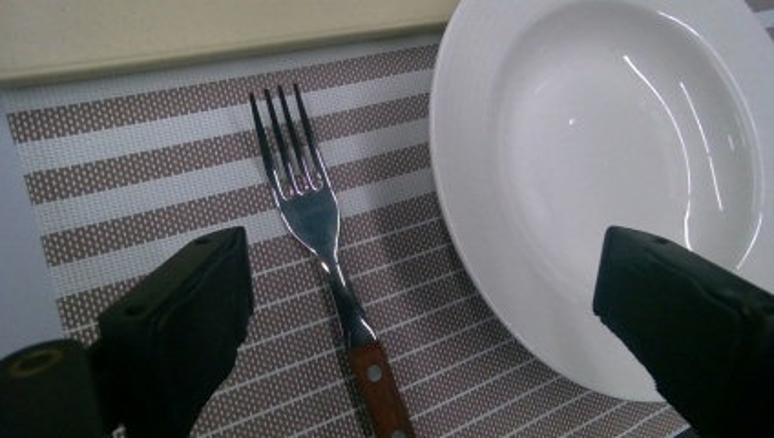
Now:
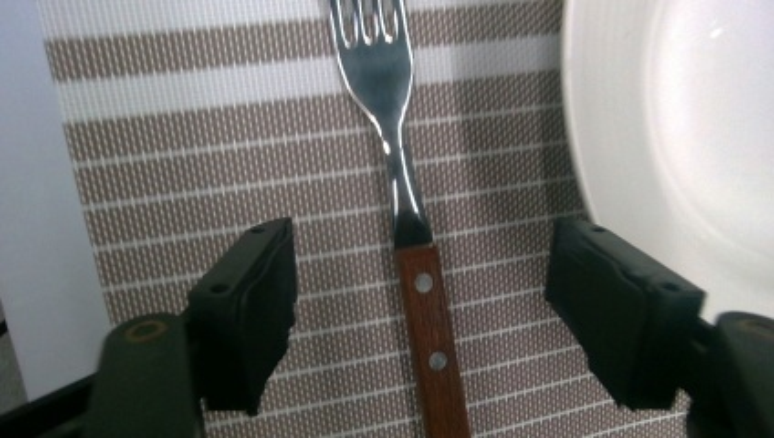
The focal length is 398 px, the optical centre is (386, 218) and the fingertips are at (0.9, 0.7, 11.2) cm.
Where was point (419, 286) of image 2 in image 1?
[371, 377]
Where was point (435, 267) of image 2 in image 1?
[381, 358]
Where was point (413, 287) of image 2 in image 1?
[366, 378]
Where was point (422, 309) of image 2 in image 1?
[377, 395]
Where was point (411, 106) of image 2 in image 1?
[341, 235]
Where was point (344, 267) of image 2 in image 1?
[307, 373]
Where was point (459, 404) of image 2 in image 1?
out of view
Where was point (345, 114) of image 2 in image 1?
[291, 249]
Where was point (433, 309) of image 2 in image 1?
[386, 393]
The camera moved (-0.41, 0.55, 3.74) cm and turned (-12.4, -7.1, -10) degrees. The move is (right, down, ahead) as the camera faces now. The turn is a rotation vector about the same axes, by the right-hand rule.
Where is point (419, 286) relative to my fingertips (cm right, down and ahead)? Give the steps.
In image 1: (371, 377)
Lens distortion: small
With the camera's turn undone = (371, 377) rotated by (12.4, 7.1, 10) degrees = (401, 283)
Parallax in x = 401 - 419 = -18 px
Pixels from centre = 401 - 386 = 15 px
Depth = (focal length * move right - pixels from centre * move ahead) / parallax = (398 * (-0.41) - 15 * 3.74) / (-18) = (-163.18 - 56.1) / (-18) = -219.28 / (-18) = 12.2 cm
Right of the camera = (x - centre x) * depth / focal length = (419 - 386) * 12.2 / 398 = 1.0 cm
Down from the camera = (y - centre y) * depth / focal length = (286 - 218) * 12.2 / 398 = 2.1 cm
Offset = (right, down, depth) - fingertips = (1.0, 2.1, 12.2) - (0.9, 0.7, 11.2) = (0.1, 1.4, 1.0) cm
Between the fingers? maybe
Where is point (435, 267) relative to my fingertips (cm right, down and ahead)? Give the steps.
In image 1: (381, 358)
Lens distortion: small
With the camera's turn undone = (381, 358) rotated by (12.4, 7.1, 10) degrees = (414, 269)
Parallax in x = 414 - 435 = -21 px
Pixels from centre = 414 - 386 = 28 px
Depth = (focal length * move right - pixels from centre * move ahead) / parallax = (398 * (-0.41) - 28 * 3.74) / (-21) = (-163.18 - 104.72) / (-21) = -267.9 / (-21) = 12.8 cm
Right of the camera = (x - centre x) * depth / focal length = (435 - 386) * 12.8 / 398 = 1.6 cm
Down from the camera = (y - centre y) * depth / focal length = (267 - 218) * 12.8 / 398 = 1.6 cm
Offset = (right, down, depth) - fingertips = (1.6, 1.6, 12.8) - (0.9, 0.7, 11.2) = (0.7, 0.9, 1.6) cm
Between the fingers? maybe
